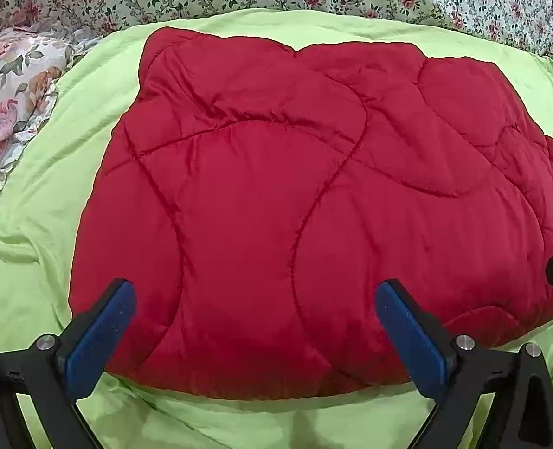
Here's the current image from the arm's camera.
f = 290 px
How far does the camera sit from the folded red quilt located at (315,210)? A rough figure will do.
0.15 m
Estimate depth: the spot at (62,309). A rough figure will do.
0.20 m
Work out how far the spot at (277,281) is from the camera's viewpoint. A rough figure will do.
0.13 m
Any idea how far the folded red quilt located at (315,210) is from the spot at (213,302)? A rough figure will do.
0.07 m
What's the range from the camera to the spot at (358,326)? A rough figure will do.
0.13 m
How far is the spot at (192,418) from me, looking through this camera? A rough figure will do.
0.17 m
Along the viewing direction, how far away is the spot at (213,302)? A rough figure will do.
0.13 m
